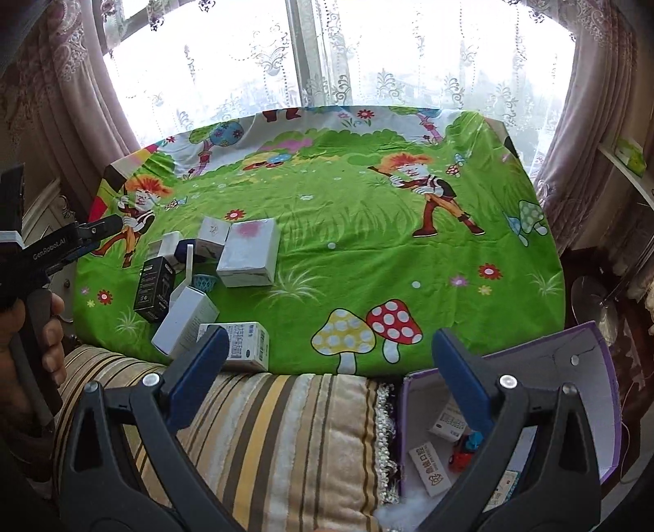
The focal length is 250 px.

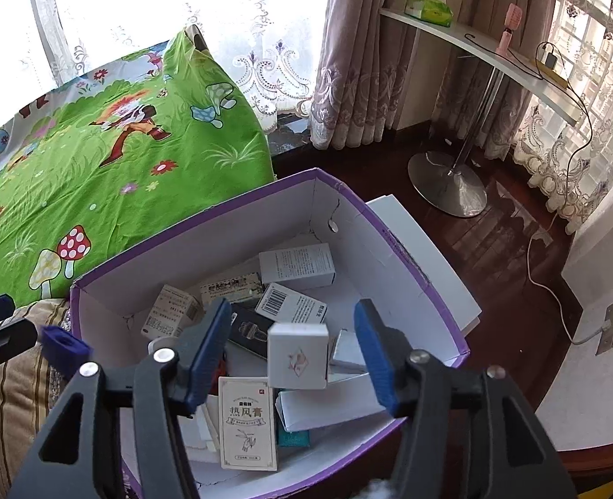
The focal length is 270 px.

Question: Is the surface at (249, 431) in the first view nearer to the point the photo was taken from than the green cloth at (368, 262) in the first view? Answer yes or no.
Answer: Yes

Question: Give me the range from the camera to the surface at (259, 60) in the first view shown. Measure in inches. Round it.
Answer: 22

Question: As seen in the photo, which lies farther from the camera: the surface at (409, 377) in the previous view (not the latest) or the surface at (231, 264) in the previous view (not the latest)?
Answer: surface at (231, 264) in the previous view (not the latest)

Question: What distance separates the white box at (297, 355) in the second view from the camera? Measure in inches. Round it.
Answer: 5

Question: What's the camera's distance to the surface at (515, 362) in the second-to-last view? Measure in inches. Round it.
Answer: 8

